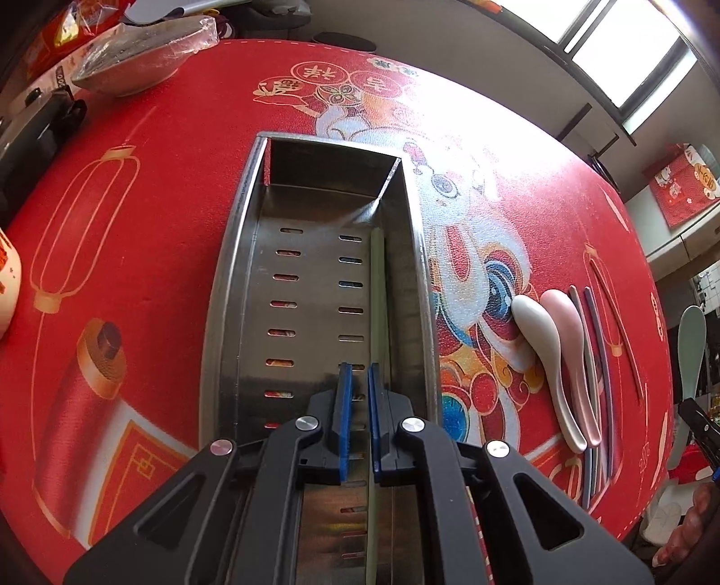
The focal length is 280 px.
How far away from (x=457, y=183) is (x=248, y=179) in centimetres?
18.6

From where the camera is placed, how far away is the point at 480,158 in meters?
0.26

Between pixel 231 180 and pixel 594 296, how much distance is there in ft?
1.27

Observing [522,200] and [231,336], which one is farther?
[522,200]

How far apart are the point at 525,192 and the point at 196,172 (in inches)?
13.08

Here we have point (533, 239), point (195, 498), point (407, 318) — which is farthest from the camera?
point (533, 239)

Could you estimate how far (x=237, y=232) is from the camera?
111 millimetres

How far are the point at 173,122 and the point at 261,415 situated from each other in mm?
258

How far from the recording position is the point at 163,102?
0.18 m

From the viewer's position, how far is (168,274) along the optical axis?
0.13m

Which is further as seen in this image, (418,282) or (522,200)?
(522,200)

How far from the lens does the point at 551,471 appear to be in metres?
0.15

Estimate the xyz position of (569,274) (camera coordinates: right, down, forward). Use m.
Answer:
(0.228, -0.027, 0.235)

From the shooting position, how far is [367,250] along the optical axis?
0.17 m

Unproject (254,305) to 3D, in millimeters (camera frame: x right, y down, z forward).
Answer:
(-54, 3, 140)

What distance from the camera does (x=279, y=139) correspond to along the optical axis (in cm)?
13.9

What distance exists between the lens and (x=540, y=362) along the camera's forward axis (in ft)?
0.59
